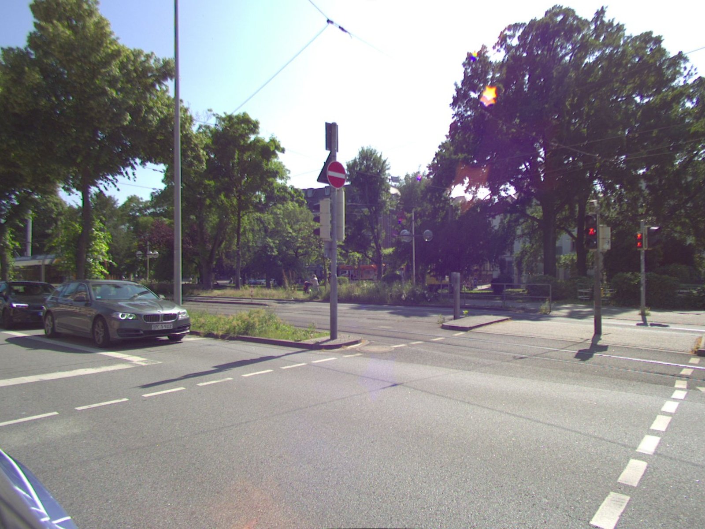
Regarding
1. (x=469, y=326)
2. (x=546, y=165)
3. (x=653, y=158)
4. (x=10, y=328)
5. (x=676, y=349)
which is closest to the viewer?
(x=676, y=349)

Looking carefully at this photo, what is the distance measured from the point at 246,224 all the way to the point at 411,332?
103 ft

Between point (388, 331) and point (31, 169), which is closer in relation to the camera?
point (388, 331)

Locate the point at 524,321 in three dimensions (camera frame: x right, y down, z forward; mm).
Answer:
(5134, 1648, 12837)

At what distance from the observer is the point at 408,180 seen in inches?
2001

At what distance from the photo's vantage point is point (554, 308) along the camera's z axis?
56.9 feet

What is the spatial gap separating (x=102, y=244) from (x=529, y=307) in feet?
62.5

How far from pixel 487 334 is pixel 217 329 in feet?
22.8

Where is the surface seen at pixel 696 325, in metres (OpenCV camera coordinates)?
(9.69, 1.68, 11.92)

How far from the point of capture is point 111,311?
9587 millimetres

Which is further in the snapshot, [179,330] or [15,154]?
[15,154]

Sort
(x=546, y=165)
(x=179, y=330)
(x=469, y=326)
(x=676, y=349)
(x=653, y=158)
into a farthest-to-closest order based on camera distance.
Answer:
1. (x=546, y=165)
2. (x=653, y=158)
3. (x=469, y=326)
4. (x=179, y=330)
5. (x=676, y=349)

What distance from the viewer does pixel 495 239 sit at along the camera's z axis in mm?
29365

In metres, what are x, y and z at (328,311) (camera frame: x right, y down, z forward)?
(-1.02, 1.97, 19.11)

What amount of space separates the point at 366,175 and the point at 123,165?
39649mm

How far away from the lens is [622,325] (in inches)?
487

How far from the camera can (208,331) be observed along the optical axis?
1154cm

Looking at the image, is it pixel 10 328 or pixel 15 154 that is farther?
pixel 15 154

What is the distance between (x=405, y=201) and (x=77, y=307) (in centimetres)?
4259

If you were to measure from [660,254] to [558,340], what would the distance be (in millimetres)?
21017

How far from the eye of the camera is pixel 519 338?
9871 millimetres

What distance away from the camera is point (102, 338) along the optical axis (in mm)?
9659

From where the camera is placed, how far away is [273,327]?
11.3m
